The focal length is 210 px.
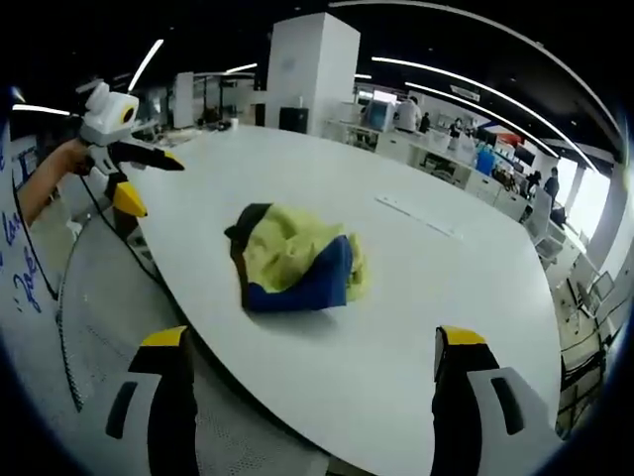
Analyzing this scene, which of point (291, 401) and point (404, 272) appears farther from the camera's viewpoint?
point (404, 272)

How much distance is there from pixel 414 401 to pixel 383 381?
5.4 cm

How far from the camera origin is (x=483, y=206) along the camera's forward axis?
76.8 centimetres

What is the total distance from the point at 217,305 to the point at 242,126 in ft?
5.90

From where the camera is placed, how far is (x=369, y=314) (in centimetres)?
29.5

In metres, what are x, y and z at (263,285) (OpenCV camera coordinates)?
(-0.074, 0.068, 0.296)

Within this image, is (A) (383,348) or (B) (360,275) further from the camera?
(B) (360,275)

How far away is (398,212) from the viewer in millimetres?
568

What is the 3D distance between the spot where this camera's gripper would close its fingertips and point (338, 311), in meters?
0.18

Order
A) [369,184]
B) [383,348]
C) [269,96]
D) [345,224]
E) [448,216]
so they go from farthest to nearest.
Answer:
[269,96] → [369,184] → [448,216] → [345,224] → [383,348]

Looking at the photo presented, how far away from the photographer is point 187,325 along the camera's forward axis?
24.1 centimetres

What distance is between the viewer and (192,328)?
0.795 ft

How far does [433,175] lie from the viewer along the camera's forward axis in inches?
149.49

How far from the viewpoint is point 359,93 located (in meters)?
5.05

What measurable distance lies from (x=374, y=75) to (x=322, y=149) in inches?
232.96

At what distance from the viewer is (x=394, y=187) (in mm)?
719

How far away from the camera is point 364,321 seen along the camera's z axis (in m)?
0.28

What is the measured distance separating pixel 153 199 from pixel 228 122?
4.340 feet

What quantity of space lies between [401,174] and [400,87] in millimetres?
5812

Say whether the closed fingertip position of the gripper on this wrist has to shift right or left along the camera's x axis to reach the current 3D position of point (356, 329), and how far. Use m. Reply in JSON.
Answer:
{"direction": "right", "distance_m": 0.049}

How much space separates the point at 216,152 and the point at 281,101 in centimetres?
252.9

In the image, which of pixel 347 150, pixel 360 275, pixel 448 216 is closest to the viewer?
pixel 360 275

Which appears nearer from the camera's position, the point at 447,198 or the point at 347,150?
the point at 447,198

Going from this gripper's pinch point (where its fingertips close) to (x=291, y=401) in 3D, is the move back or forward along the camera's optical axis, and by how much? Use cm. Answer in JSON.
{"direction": "forward", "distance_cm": 5.7}

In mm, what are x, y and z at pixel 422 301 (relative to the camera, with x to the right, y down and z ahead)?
(190, 111, 319)

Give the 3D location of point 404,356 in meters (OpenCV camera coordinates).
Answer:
(0.127, 0.165, 0.239)

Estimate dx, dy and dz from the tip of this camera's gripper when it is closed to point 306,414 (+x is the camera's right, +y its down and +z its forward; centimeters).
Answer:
(-1.9, 14.1, 4.6)
